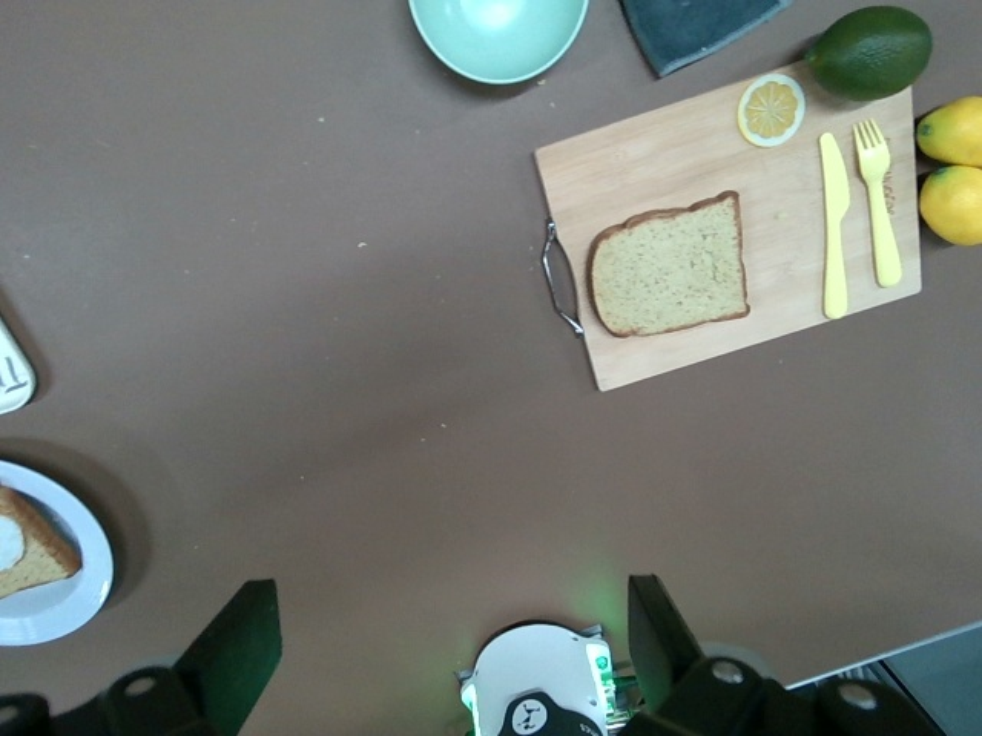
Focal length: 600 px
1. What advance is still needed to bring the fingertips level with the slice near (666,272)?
39.2 centimetres
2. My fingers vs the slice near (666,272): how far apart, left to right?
17.2 centimetres to the right
